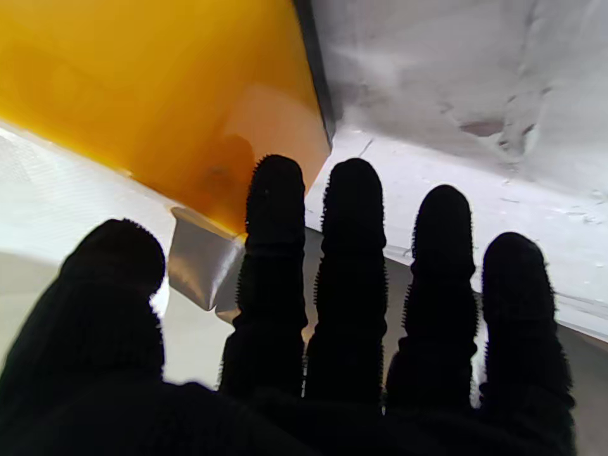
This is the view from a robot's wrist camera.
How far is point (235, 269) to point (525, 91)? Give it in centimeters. The segment joining point (235, 269) and point (525, 91) has a length of 49.9 cm.
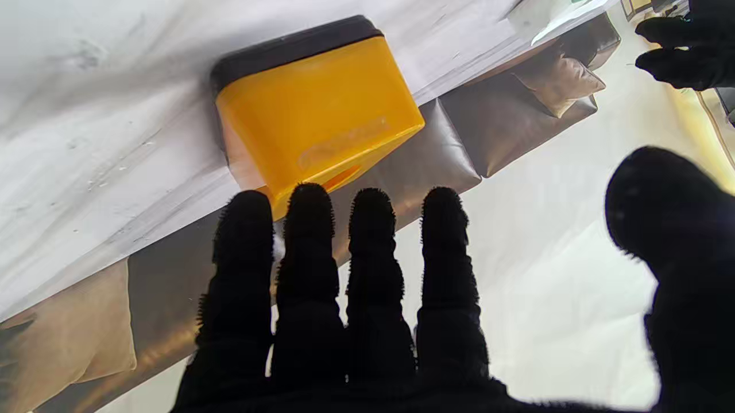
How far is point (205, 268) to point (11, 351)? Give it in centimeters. The segment joining point (205, 268) and point (11, 351) has a length of 26.2 cm.
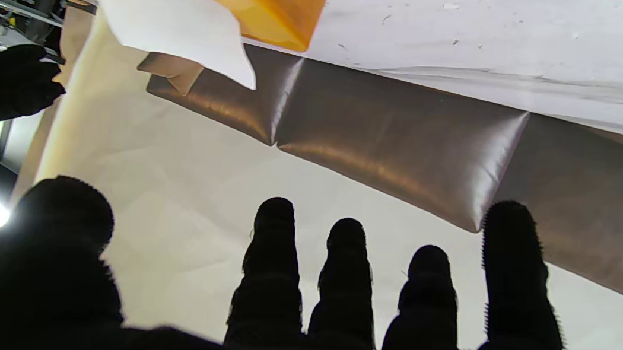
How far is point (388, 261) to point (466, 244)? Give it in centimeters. The segment joining point (388, 261) and point (466, 244) has a length of 12.1 cm.
